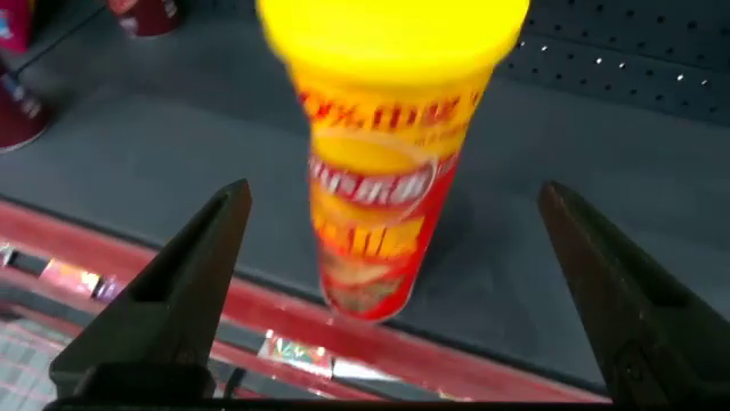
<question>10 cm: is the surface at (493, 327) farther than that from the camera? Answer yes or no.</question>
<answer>Yes.</answer>
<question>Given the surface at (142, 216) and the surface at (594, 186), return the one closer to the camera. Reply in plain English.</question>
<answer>The nearer one is the surface at (142, 216).</answer>
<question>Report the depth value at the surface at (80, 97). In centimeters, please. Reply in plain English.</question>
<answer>Somewhere near 35.7 cm.</answer>
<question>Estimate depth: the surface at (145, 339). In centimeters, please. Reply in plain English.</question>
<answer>Depth: 6.8 cm.</answer>
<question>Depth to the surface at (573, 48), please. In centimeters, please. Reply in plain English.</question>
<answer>36.6 cm from the camera.</answer>
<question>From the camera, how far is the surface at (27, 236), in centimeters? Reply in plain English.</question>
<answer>29.7 cm.</answer>
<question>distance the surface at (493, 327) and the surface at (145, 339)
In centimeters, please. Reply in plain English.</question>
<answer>Looks like 23.0 cm.</answer>
